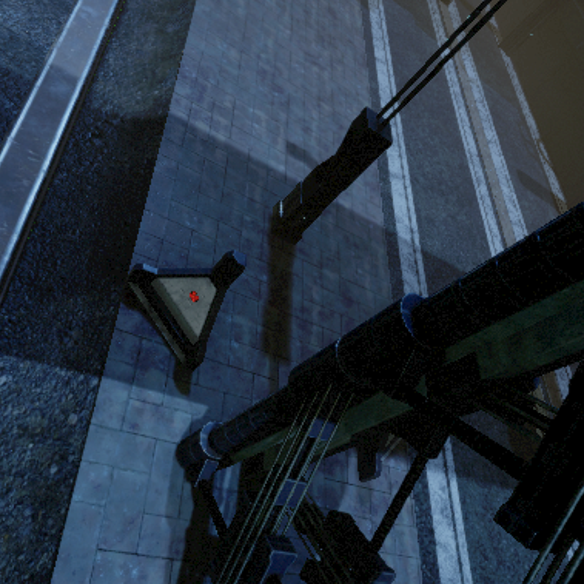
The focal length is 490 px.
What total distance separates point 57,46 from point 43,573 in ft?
26.3

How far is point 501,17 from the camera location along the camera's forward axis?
2675 cm

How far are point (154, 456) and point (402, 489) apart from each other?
288 cm

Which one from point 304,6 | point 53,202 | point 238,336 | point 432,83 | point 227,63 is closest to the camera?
point 238,336

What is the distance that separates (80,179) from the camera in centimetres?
802

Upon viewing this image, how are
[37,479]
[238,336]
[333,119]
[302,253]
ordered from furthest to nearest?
1. [333,119]
2. [302,253]
3. [238,336]
4. [37,479]

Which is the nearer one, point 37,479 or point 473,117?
point 37,479

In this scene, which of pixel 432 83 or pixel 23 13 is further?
pixel 432 83

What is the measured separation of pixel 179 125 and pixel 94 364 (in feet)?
15.3

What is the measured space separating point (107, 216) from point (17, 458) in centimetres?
379

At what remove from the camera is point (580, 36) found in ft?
70.6

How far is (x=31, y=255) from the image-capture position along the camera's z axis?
6.97 m

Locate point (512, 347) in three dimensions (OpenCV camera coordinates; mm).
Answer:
(1524, 401, 3506)

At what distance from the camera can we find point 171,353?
6.33 m

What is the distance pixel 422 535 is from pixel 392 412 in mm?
4168

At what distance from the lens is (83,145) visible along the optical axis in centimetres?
848

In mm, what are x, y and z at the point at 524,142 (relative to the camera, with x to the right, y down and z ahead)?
(8768, -5575, 19730)

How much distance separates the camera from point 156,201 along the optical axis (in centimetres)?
748

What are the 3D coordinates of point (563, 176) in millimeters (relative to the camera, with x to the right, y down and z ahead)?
(10283, -4309, 19817)

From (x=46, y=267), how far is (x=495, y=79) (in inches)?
811

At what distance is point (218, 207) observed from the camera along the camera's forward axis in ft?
26.9

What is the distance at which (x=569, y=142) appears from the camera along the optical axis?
20191 mm
